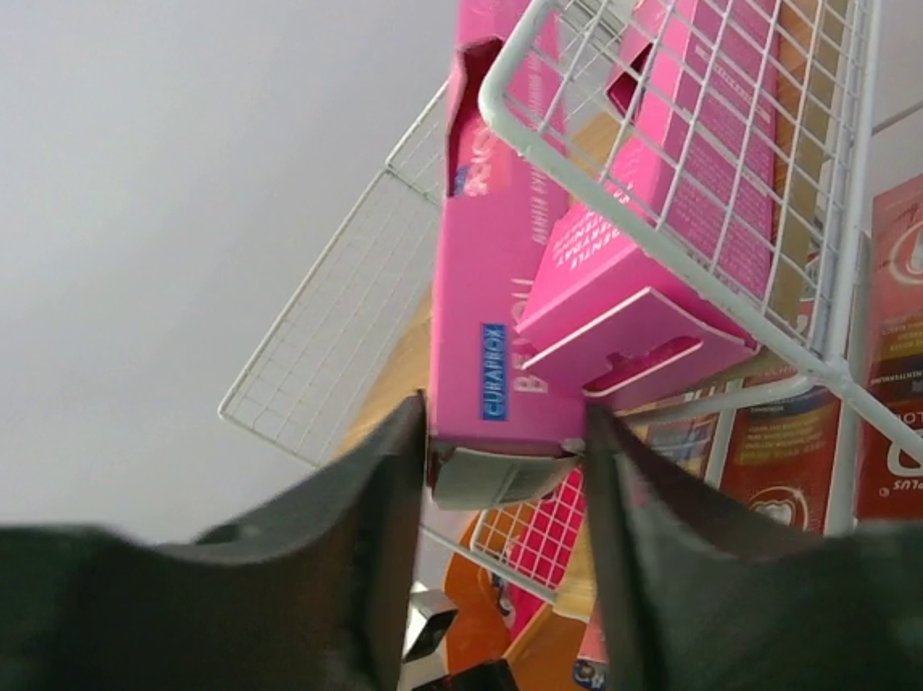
The Euclidean distance from the gripper fingertips to the pink toothpaste box located at (614, 326) is 45mm.
